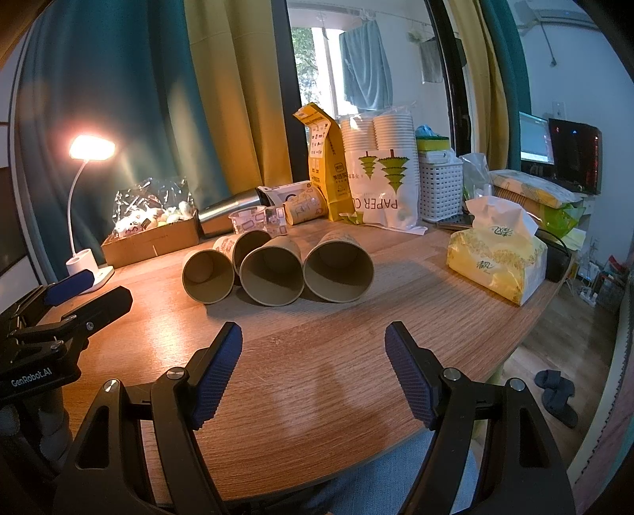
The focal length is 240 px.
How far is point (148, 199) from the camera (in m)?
0.48
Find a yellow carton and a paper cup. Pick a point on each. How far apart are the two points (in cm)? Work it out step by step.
Yellow carton: at (327, 158), depth ≈ 46.3 cm
Paper cup: at (337, 269), depth ≈ 30.2 cm
Gap in the image plane ≈ 21.7 cm
Depth gap = 46.3 - 30.2 = 16.1 cm
Straight-line distance = √(gap in the image plane² + depth gap²) = √(21.7² + 16.1²) = 27.0 cm
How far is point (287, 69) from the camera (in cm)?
54.8
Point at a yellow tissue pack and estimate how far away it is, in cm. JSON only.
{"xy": [498, 254], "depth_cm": 21.9}
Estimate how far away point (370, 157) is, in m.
0.39
